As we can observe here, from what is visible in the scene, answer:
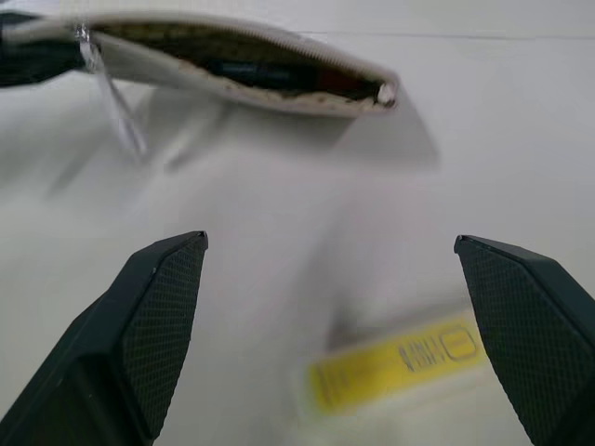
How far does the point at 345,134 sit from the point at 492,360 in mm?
165

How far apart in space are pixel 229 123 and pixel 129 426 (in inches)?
8.48

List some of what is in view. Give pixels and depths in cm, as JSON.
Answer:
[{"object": "highlighter", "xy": [395, 365], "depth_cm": 13.7}]

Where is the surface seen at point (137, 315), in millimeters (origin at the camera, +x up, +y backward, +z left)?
(-16, -62, 26)

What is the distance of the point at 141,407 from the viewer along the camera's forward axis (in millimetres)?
62

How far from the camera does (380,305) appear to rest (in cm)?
15.2

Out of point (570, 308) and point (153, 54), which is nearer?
point (570, 308)

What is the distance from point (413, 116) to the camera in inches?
8.93

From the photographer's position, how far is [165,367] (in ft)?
0.234

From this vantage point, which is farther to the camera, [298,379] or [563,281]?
[298,379]

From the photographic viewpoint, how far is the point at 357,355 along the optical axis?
0.464ft

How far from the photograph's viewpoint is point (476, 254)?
9.1 cm

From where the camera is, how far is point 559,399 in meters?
0.062

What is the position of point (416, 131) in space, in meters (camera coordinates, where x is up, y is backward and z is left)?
(0.055, -0.218, -0.073)

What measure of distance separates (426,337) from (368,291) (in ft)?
0.095

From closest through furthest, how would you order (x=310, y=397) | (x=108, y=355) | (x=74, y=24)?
(x=108, y=355) → (x=310, y=397) → (x=74, y=24)

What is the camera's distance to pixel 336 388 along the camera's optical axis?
134mm
